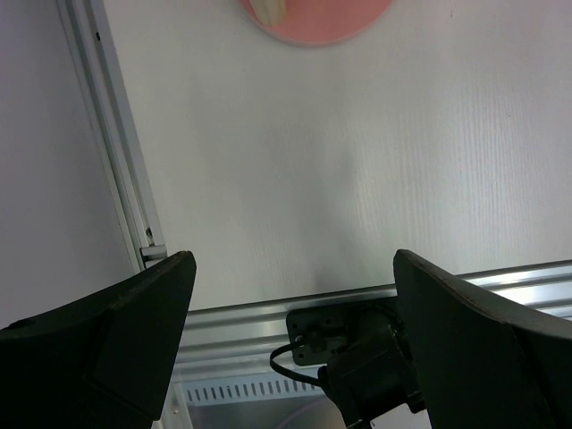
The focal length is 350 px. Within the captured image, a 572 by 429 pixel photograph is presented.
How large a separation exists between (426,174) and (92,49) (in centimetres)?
40.1

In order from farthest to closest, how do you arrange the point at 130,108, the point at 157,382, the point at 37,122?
1. the point at 130,108
2. the point at 37,122
3. the point at 157,382

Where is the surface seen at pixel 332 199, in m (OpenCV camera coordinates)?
(0.046, -0.017, 0.386)

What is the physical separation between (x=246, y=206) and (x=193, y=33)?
0.624ft

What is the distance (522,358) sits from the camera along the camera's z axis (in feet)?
0.21

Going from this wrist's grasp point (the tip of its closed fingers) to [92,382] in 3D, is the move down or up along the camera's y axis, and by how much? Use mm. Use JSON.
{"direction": "down", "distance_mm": 17}

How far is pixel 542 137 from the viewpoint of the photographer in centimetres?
35.4

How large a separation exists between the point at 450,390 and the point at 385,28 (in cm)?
34.7

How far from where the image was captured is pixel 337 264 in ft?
1.32

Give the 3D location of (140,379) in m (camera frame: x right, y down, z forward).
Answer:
(-0.043, 0.047, 0.098)

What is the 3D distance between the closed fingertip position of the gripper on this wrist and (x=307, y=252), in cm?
25.4

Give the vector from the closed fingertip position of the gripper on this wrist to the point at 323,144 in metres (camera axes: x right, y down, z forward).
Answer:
(0.034, -0.095, 0.225)

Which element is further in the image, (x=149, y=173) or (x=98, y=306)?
(x=149, y=173)

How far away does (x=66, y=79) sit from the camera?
391 mm

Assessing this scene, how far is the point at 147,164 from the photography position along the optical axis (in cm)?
39.7

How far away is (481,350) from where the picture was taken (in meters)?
0.08

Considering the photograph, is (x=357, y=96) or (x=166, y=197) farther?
(x=166, y=197)

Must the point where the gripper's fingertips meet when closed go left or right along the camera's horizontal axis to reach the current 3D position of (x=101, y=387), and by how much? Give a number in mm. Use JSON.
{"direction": "left", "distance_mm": 44}

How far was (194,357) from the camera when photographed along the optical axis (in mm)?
441

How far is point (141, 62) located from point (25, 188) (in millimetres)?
173

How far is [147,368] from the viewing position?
10.3 cm

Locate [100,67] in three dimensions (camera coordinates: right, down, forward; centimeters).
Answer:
(-21.9, -17.0, 39.8)

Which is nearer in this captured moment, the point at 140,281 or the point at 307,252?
the point at 140,281

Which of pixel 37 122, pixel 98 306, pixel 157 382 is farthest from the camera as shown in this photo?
pixel 37 122

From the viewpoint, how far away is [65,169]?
1.234 ft

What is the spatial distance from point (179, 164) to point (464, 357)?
36.2 centimetres

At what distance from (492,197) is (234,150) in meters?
0.28
